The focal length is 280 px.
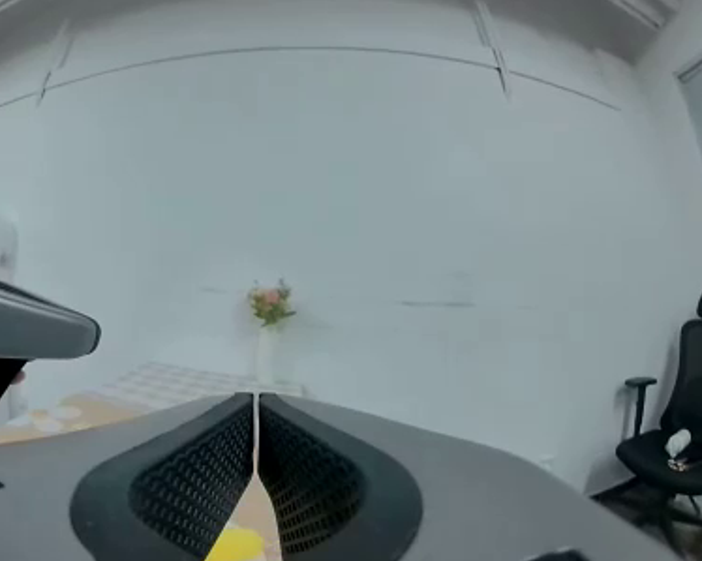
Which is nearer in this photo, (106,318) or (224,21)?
(106,318)

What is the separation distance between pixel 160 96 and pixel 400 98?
1.01 metres

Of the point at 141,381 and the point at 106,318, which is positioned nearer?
the point at 141,381

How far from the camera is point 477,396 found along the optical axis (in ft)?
3.39

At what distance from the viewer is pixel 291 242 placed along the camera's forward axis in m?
0.94

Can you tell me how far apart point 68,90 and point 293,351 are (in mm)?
1720

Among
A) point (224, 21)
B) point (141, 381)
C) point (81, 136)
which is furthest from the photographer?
point (224, 21)

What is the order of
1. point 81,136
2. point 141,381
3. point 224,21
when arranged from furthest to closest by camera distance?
point 224,21 → point 81,136 → point 141,381

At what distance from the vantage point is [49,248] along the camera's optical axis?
30.71 inches

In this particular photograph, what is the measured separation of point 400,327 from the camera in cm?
99.7

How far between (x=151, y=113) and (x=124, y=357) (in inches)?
40.75

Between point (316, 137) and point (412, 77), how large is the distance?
19.32 inches

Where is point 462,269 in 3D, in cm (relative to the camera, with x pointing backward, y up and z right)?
(-102.5, 3.5, 39.6)

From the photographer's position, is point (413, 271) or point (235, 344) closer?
point (235, 344)

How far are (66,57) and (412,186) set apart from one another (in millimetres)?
1986

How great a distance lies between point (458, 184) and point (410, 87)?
43.4cm

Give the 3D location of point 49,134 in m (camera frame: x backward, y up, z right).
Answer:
(-0.761, 0.721, -1.441)

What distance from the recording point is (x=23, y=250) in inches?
29.51

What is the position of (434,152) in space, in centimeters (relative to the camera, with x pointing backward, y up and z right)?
(-101.7, 46.1, 32.8)

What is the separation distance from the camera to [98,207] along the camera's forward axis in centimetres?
82.3

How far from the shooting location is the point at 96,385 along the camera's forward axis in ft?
2.69

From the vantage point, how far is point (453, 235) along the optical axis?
40.22 inches

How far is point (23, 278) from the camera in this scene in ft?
2.46
